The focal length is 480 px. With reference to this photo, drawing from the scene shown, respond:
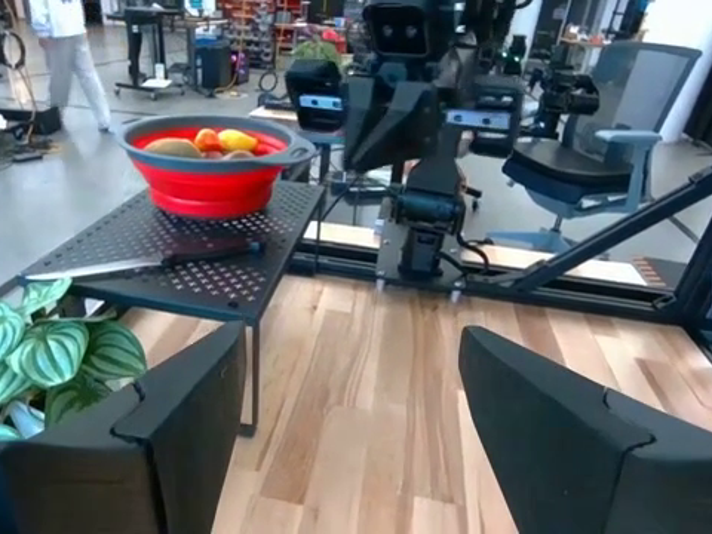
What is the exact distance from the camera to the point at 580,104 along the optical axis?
5.083 feet

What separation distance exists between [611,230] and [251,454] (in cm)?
52.9

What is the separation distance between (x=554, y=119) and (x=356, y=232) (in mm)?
1253

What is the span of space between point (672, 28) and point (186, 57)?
5.20 m

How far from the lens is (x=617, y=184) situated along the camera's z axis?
7.897ft

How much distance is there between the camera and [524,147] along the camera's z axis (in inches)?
101.63

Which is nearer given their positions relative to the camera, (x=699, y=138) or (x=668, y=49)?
(x=668, y=49)

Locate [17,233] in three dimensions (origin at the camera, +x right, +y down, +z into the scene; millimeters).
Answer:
(-2026, -200, 2692)

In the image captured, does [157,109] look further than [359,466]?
Yes

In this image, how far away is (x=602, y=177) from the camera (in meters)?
2.35

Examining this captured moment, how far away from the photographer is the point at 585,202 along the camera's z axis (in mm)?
2444

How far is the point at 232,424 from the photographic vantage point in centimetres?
9.0

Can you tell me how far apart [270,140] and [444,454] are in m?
0.41

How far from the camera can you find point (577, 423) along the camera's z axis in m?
0.07

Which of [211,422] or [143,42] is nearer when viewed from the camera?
[211,422]

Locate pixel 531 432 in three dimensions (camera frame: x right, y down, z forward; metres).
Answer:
(0.028, 0.027, 0.081)

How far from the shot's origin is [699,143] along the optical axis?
5.83 m
